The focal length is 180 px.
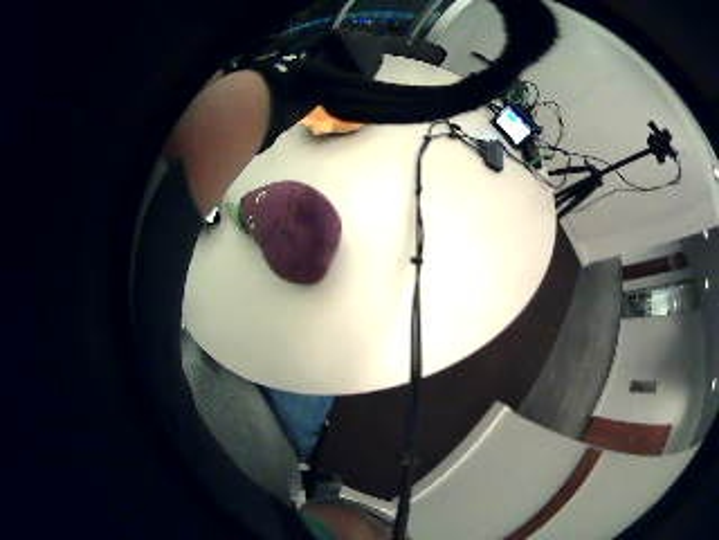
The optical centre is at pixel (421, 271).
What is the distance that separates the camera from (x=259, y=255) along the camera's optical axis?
0.172 m

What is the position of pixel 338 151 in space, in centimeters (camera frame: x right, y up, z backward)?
(-13.1, 18.9, -23.0)

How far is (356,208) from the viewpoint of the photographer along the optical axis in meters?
0.225

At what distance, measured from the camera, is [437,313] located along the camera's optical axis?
0.239 metres

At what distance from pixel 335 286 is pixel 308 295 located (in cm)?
3.5

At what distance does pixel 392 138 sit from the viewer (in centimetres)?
27.0

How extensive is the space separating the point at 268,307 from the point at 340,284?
3.83 inches

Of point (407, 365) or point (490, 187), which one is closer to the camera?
point (407, 365)

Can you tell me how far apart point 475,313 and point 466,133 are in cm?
39.2

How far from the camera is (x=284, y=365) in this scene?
0.157 m

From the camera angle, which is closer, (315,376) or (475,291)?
(315,376)

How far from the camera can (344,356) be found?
186 mm

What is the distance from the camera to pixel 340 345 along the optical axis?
18.7 centimetres

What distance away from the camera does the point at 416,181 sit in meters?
0.252

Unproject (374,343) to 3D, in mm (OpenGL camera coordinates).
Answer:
(-55, -83, -201)

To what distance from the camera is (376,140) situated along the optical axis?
0.258 m

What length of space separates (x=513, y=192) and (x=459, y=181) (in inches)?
5.82

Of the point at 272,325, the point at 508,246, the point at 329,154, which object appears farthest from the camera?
the point at 508,246

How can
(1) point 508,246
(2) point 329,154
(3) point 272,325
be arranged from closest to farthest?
(3) point 272,325, (2) point 329,154, (1) point 508,246

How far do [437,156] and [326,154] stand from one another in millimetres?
193

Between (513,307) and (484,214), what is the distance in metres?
0.168

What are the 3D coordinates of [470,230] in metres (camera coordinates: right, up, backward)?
(0.079, 0.067, -0.284)

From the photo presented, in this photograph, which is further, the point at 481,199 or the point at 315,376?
the point at 481,199
